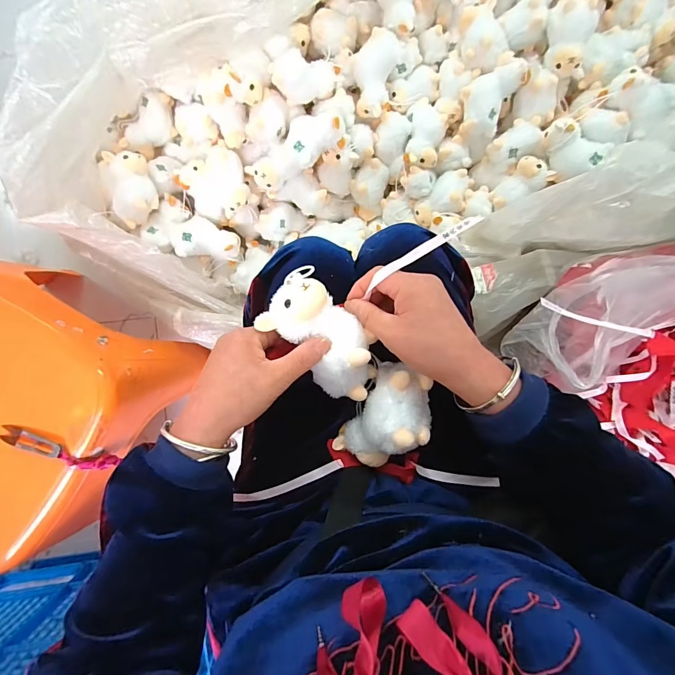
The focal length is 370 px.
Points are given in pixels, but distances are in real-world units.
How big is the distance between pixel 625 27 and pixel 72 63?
0.90 meters

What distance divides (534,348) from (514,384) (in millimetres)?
307

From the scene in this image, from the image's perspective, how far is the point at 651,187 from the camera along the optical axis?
49.0 centimetres

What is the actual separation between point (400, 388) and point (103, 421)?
40.2 centimetres

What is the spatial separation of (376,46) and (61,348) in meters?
0.70

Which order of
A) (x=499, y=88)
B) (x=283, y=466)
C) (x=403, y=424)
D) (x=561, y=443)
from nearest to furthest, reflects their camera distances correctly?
(x=561, y=443) < (x=403, y=424) < (x=283, y=466) < (x=499, y=88)

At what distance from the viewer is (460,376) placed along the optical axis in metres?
0.30

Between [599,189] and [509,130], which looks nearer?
[599,189]

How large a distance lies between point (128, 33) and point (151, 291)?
375 mm

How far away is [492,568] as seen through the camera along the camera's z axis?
0.27 meters

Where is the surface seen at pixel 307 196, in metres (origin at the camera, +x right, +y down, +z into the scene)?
(-0.058, -0.276, 0.717)

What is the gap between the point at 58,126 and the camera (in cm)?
48.6

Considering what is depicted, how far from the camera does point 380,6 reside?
0.66m

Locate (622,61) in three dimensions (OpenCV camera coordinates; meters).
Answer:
(0.488, -0.471, 0.625)

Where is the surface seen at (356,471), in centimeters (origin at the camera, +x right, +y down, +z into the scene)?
(2.1, 14.6, 39.9)

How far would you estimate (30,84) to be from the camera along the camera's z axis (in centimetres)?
48.6

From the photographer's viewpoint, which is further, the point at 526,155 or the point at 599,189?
the point at 526,155

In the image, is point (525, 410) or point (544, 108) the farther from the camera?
point (544, 108)

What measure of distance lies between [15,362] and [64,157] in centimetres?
30.3

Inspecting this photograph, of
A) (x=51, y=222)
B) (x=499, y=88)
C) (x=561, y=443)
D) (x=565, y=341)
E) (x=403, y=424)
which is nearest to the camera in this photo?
(x=561, y=443)

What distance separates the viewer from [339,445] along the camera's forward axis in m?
0.40

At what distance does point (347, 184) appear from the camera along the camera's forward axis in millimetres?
723

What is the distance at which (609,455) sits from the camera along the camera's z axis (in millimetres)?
304
